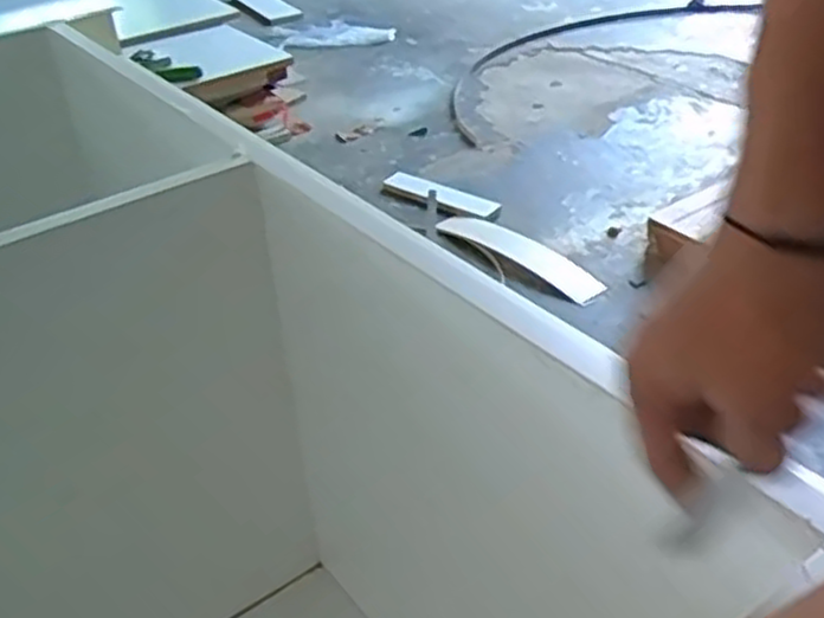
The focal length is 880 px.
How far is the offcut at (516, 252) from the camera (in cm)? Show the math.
Endpoints: (450, 217), (599, 294)
Actual size ≈ 28.2 cm
Size in pixels = √((599 − 450)² + (294 − 217)²) = 168 px
Depth = focal length × actual size / size in pixels = 880 × 28.2 / 168 = 147.7 cm
